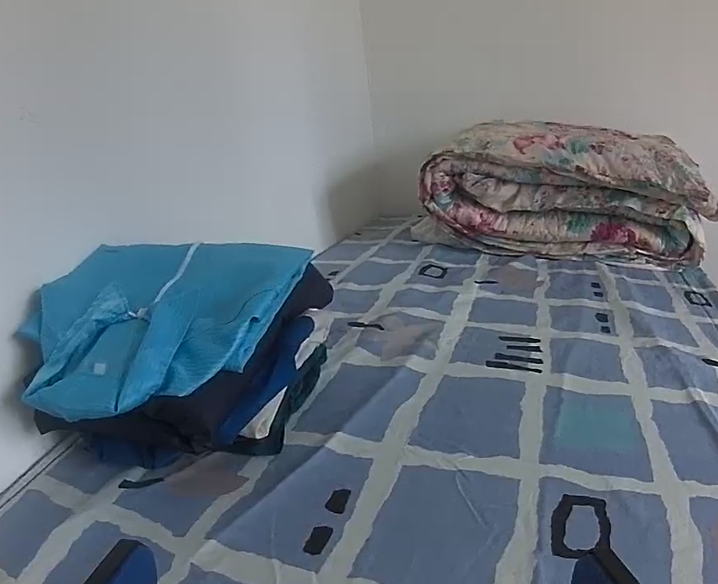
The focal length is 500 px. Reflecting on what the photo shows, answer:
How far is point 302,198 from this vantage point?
50.04 inches

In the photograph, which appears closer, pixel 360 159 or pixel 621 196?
pixel 621 196

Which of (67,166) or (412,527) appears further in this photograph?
(67,166)

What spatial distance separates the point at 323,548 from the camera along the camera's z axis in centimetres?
41.3

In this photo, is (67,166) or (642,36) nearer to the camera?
(67,166)

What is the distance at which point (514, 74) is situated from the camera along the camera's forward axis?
4.686 ft

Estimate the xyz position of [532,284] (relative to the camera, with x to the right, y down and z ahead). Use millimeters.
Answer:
(347, -25, 979)

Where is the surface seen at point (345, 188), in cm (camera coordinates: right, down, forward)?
(-3.8, -31.1, 149.0)

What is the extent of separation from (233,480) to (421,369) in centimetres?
30.7

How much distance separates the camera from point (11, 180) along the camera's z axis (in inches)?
21.57

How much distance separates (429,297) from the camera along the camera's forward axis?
0.936m

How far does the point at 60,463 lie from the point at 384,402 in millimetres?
445

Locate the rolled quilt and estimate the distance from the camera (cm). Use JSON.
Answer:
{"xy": [569, 198], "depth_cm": 107.9}

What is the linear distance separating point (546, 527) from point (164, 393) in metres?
0.389

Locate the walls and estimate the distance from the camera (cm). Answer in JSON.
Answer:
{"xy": [30, 75], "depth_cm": 55.0}

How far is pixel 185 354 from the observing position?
1.594 feet

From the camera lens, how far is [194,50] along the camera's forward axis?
0.855 m

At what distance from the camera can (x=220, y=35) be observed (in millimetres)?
913

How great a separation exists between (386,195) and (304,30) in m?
0.669
